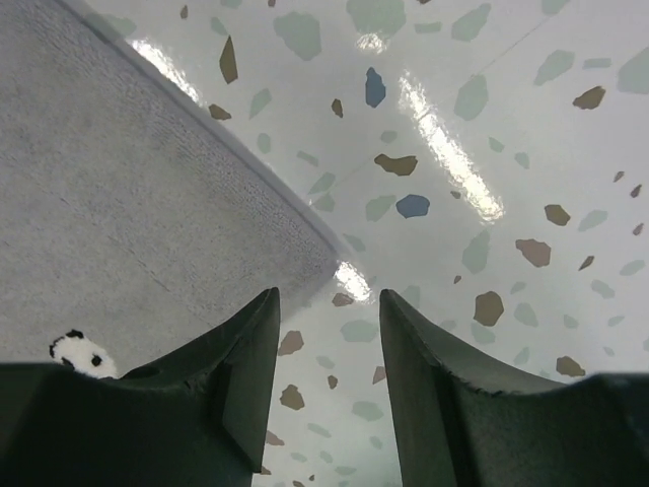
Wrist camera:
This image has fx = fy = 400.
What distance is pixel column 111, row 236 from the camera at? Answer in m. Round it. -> The camera is 0.21 meters from pixel column 111, row 236.
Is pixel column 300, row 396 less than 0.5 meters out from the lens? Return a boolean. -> true
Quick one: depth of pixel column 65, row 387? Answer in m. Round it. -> Somewhere near 0.04 meters.
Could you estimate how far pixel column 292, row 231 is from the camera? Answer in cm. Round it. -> That's 20 centimeters.
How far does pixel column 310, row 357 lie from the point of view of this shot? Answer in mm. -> Approximately 232 millimeters.
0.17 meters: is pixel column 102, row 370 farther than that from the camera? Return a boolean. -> true
